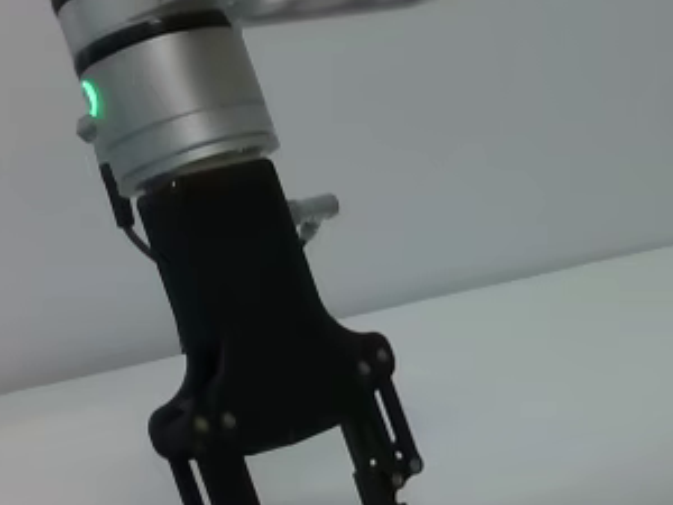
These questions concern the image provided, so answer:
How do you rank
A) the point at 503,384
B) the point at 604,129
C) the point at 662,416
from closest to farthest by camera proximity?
the point at 662,416 → the point at 503,384 → the point at 604,129

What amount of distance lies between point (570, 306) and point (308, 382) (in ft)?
1.34

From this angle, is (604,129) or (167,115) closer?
(167,115)

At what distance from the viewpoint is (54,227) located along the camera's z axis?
2.749 ft

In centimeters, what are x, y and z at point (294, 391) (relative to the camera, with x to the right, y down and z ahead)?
(-1.3, 4.4, 43.6)

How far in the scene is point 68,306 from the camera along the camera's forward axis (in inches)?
33.32

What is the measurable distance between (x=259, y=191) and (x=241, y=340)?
1.86 inches

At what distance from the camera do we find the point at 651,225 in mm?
935

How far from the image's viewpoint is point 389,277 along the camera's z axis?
0.89m

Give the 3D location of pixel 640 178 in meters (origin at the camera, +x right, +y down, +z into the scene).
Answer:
(0.211, -0.052, 0.927)

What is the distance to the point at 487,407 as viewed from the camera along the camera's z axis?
658mm

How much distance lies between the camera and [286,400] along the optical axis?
1.424 ft

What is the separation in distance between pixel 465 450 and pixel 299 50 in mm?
339

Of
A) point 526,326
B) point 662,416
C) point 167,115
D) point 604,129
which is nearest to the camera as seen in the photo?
point 167,115

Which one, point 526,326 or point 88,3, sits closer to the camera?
point 88,3

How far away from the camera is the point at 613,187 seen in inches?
36.35

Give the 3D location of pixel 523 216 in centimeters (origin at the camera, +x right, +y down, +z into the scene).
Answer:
(12.6, -2.4, 91.0)

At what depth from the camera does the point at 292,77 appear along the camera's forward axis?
2.813 feet

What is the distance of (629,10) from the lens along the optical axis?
2.968ft

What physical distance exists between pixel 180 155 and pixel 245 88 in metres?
0.03

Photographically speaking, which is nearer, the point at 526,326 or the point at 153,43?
the point at 153,43

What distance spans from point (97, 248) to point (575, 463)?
38.1cm

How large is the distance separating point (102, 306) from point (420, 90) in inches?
9.47
